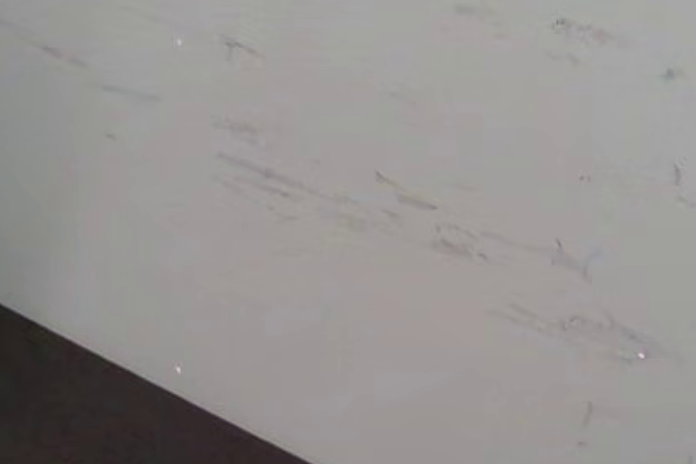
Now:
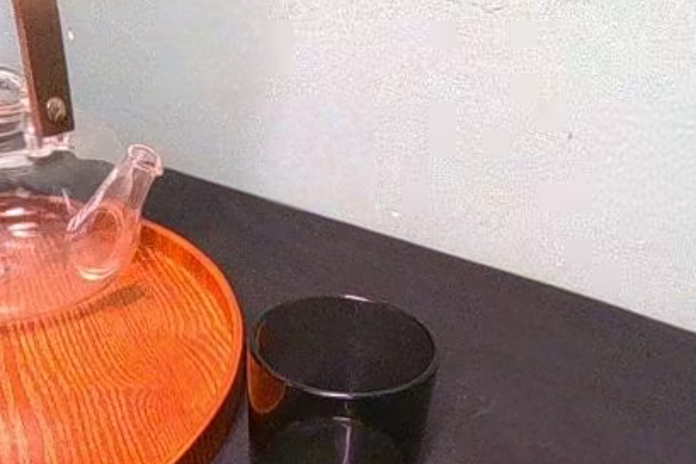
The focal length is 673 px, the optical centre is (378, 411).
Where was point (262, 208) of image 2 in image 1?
[42, 341]
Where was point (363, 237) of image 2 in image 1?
[141, 389]
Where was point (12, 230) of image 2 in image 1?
out of view
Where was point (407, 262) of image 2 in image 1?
[179, 425]
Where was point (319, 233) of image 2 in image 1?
[95, 380]
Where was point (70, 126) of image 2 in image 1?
out of view
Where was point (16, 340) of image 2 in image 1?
out of view
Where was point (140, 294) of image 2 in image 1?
out of view
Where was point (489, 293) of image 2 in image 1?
out of view
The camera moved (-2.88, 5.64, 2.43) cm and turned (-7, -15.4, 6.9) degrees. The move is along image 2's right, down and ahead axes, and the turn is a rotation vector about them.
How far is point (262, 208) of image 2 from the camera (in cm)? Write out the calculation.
Same point in image 1: (42, 341)
Lens distortion: small
Corrected for the turn = (42, 341) rotated by (7, 15.4, -6.9) degrees = (232, 294)
Disparity in y = 294 - 208 = 86 px
Pixels from centre = 294 - 411 = -117 px
Depth = (focal length · move down - pixels from centre · move ahead) / disparity = (673 · 5.64 - (-117) · 2.43) / 86 = (3795.72 - (-284.31)) / 86 = 4080.03 / 86 = 47.4 cm
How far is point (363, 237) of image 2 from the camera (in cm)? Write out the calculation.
Same point in image 1: (141, 389)
Lens distortion: small
Corrected for the turn = (141, 389) rotated by (7, 15.4, -6.9) degrees = (324, 326)
Disparity in y = 326 - 237 = 89 px
Pixels from centre = 326 - 411 = -85 px
Depth = (focal length · move down - pixels from centre · move ahead) / disparity = (673 · 5.64 - (-85) · 2.43) / 89 = (3795.72 - (-206.55)) / 89 = 4002.27 / 89 = 45.0 cm
